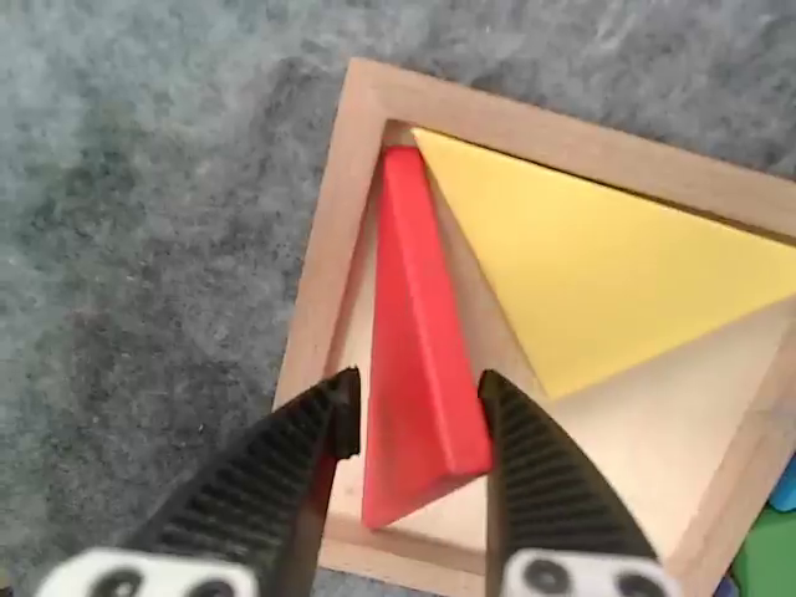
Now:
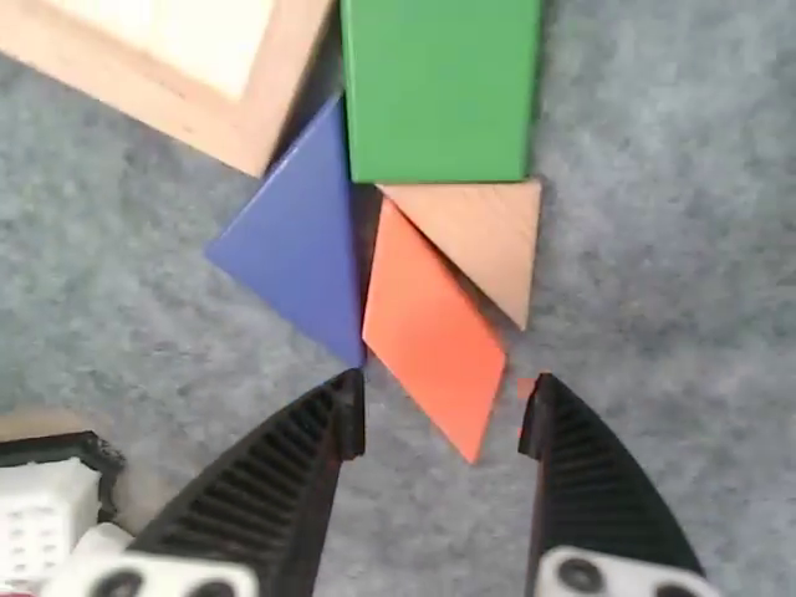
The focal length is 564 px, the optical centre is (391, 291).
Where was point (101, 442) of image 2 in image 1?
out of view
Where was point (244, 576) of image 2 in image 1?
on the gripper
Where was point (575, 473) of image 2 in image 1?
on the gripper
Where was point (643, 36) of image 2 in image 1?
out of view
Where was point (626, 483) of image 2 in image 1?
on the gripper
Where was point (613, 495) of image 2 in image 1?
on the gripper
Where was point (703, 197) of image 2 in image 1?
out of view
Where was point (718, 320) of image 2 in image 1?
out of view
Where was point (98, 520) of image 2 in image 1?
out of view
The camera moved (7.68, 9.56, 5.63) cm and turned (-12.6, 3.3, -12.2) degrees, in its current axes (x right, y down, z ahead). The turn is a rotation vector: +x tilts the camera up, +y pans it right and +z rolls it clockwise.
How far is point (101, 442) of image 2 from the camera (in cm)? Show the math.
Match in image 1: out of view, so can't triangulate
Depth by eye ≈ 16.4 cm
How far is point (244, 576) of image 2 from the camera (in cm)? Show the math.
Match in image 1: it moves with the camera, so can't triangulate
Depth by eye ≈ 7.4 cm
